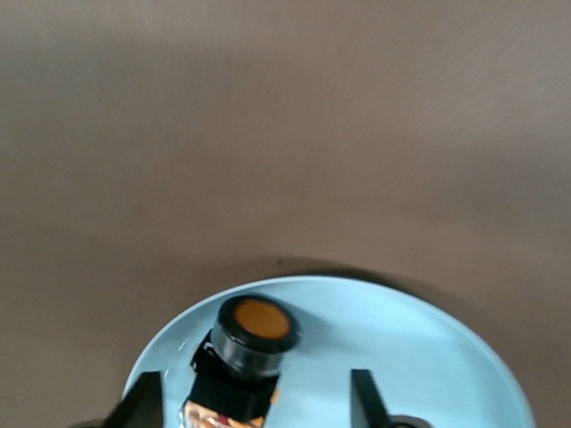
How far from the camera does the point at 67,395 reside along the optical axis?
22.1 centimetres

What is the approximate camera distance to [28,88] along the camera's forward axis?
0.177 metres

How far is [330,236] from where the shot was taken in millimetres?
180

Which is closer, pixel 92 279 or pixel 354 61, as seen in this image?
pixel 354 61

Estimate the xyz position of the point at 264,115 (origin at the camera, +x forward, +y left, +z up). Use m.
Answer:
(0.170, 0.008, 0.038)

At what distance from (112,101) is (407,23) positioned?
4.63 inches

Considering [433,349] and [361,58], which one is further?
[433,349]

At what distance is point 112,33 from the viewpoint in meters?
0.168

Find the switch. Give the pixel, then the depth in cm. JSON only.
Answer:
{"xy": [240, 382], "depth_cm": 17.3}

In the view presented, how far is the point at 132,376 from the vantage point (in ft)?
0.621

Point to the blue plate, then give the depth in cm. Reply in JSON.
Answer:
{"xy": [426, 376], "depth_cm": 19.1}

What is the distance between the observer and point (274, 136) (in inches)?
6.75

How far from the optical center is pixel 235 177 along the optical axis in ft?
0.584

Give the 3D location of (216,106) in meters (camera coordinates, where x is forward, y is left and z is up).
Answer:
(0.171, 0.027, 0.042)

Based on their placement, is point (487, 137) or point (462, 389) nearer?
point (487, 137)

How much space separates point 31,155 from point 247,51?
0.340 feet

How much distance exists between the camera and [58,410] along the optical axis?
0.224 meters

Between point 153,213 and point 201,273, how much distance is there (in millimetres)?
34
